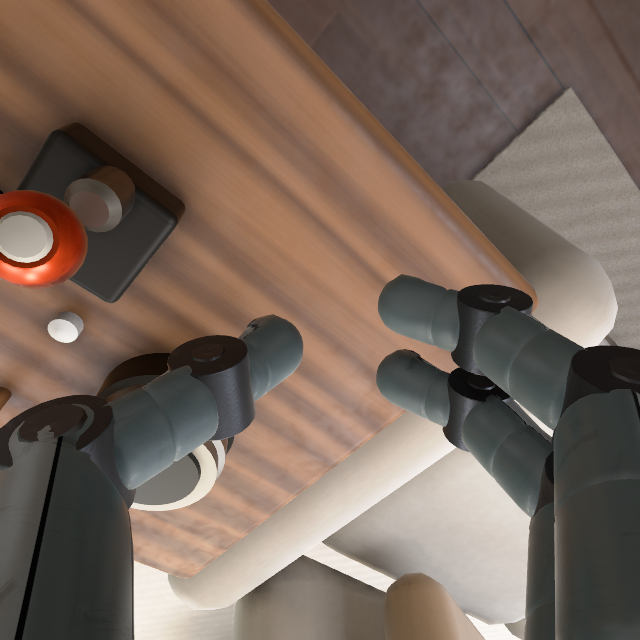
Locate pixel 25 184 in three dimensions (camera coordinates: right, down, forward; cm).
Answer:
(-20.5, -9.4, 31.2)

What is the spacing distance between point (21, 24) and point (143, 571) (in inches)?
86.14

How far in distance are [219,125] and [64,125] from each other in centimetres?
10.7

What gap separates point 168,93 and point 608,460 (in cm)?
35.9

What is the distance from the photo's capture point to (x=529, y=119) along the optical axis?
3.597 ft

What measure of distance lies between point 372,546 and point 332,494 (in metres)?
0.405

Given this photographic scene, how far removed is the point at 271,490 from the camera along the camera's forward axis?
0.570 metres

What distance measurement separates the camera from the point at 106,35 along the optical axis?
12.06 inches

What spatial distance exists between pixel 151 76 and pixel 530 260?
47.9cm

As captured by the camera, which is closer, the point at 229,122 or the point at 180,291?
the point at 229,122

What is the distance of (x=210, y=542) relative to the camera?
2.029ft

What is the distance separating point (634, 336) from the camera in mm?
1456

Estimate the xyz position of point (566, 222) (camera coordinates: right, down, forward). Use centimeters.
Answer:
(67.7, -26.8, 122.8)

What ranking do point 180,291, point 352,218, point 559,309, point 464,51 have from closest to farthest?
point 352,218 < point 180,291 < point 559,309 < point 464,51

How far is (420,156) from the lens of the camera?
112.5 cm

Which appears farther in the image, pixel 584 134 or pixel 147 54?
pixel 584 134

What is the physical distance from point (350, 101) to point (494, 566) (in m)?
1.133

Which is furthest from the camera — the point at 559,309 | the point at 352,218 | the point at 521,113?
the point at 521,113

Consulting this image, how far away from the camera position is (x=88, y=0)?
0.296 m

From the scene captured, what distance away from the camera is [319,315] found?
0.437 meters

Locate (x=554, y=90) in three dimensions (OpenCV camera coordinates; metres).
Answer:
(0.559, -0.547, 1.066)

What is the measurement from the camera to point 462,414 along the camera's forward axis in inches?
4.27
